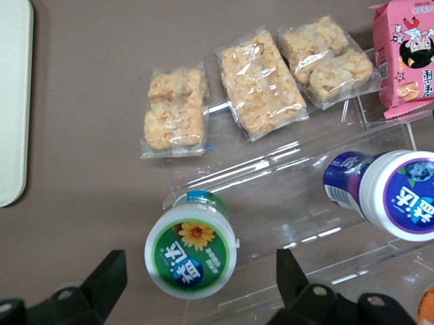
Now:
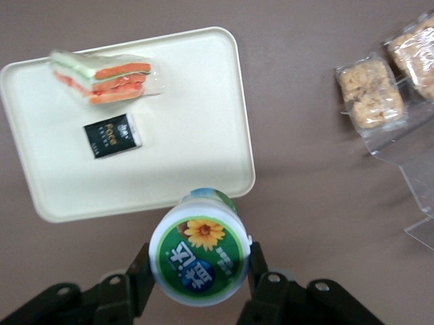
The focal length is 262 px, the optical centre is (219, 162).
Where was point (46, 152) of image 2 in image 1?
out of view
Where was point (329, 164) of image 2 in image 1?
[128, 191]
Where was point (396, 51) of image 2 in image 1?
[221, 63]
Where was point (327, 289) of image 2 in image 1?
on the gripper
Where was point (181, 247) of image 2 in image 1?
moved
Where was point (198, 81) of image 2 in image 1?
out of view
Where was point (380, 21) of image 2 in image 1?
[219, 28]
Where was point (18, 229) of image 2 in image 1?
out of view
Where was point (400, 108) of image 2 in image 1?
[195, 130]
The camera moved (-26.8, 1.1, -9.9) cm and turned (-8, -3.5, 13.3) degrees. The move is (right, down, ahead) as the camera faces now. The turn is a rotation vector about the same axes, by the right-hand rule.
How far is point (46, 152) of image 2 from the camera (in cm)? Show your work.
Same point in image 1: out of view, so can't triangulate
Estimated depth ≈ 44.1 cm
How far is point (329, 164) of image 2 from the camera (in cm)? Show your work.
Same point in image 1: (128, 191)
Lens distortion: small
Corrected for the turn = (128, 191) rotated by (8, 3.5, -13.3) degrees = (151, 172)
Shift in x = 151 - 329 = -178 px
Pixels from centre = 151 - 219 = -68 px
Depth = (focal length * move right - pixels from centre * move ahead) / shift = (262 * (-26.8) - (-68) * (-9.9)) / (-178) = (-7021.6 - 673.2) / (-178) = -7694.8 / (-178) = 43.2 cm
